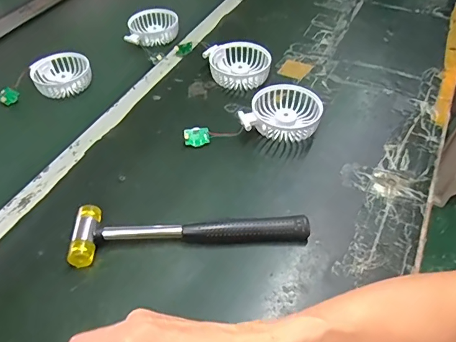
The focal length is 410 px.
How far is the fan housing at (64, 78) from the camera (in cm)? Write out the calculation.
Edge pixels: (29, 75), (92, 75)
Real size: about 10.2 cm
Size in the image = 92 - 29 = 63 px
Distance from the camera = focal length * real size / size in the image = 410 * 10.2 / 63 = 66.4 cm
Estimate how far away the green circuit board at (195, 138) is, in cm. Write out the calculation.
Edge pixels: (183, 137), (210, 137)
Real size: about 3.4 cm
Size in the image = 210 - 183 = 27 px
Distance from the camera = focal length * real size / size in the image = 410 * 3.4 / 27 = 51.6 cm
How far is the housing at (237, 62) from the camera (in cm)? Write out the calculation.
Edge pixels: (202, 56), (271, 56)
Real size: about 10.6 cm
Size in the image = 271 - 202 = 69 px
Distance from the camera = focal length * real size / size in the image = 410 * 10.6 / 69 = 63.0 cm
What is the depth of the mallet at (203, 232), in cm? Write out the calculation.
Edge pixels: (71, 236), (309, 236)
Real size: about 25.1 cm
Size in the image = 309 - 71 = 238 px
Distance from the camera = focal length * real size / size in the image = 410 * 25.1 / 238 = 43.2 cm
